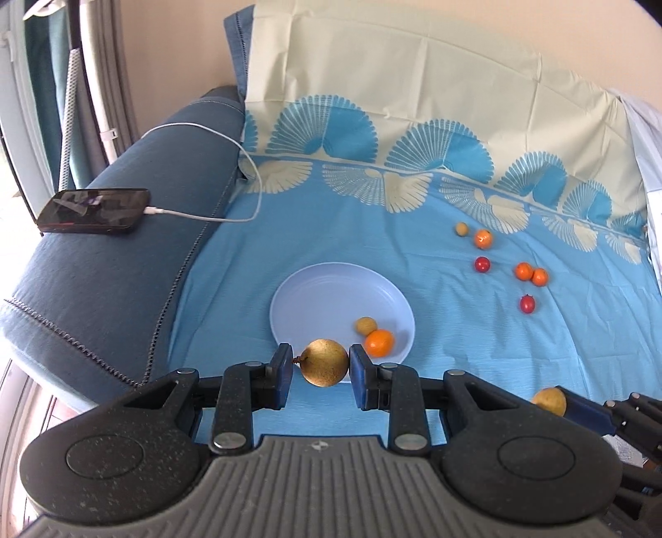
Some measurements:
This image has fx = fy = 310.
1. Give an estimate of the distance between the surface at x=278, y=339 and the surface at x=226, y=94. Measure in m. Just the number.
0.652
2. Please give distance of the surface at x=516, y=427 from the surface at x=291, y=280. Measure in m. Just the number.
0.394
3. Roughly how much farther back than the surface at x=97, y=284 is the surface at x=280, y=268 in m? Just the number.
0.224
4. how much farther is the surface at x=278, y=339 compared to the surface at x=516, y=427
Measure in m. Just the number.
0.314
